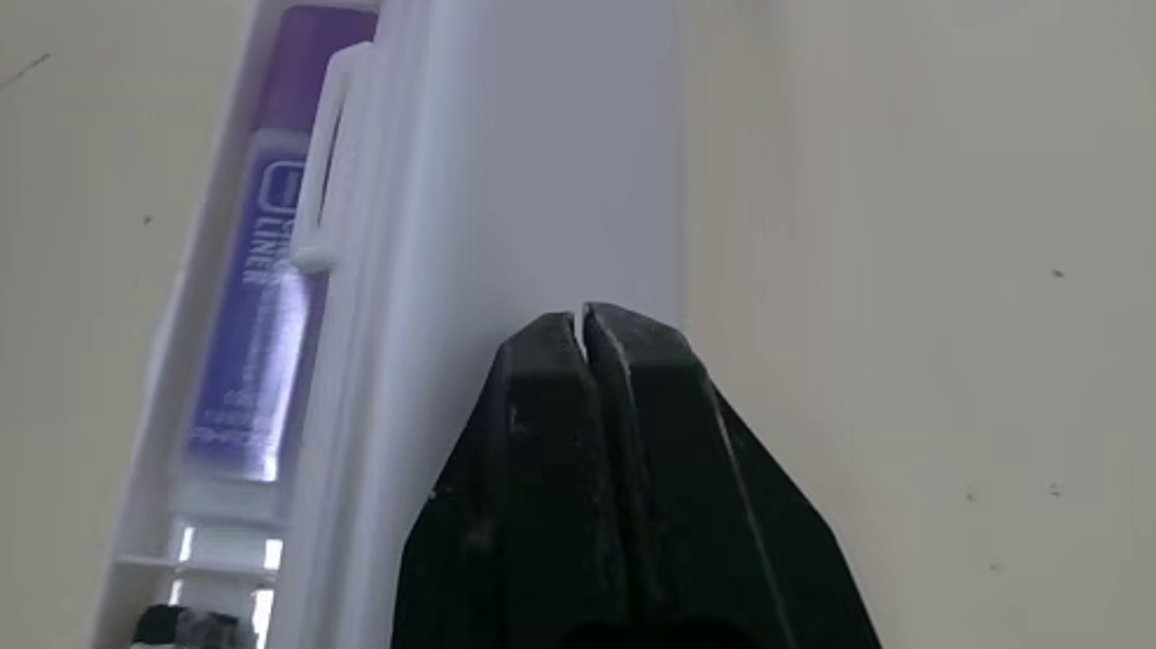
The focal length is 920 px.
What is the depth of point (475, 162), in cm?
10.0
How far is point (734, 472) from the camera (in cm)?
6.6
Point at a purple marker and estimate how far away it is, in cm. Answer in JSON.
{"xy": [253, 391], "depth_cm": 16.9}
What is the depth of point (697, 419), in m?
0.07
